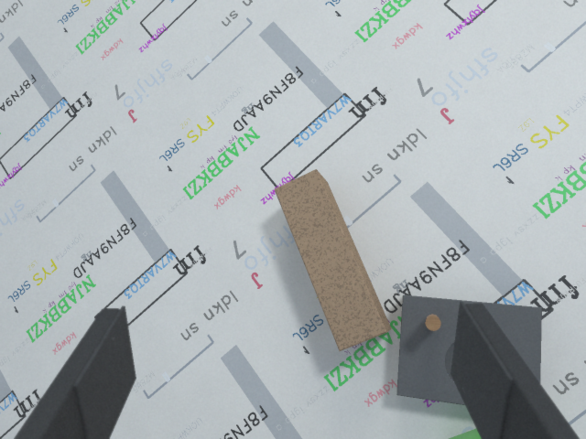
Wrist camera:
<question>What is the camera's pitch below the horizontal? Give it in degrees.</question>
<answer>72</answer>
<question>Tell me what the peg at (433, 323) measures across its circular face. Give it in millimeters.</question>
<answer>8</answer>
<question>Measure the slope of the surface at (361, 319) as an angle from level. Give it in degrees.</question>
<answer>0</answer>
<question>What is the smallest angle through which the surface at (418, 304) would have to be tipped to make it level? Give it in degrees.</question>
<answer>0</answer>
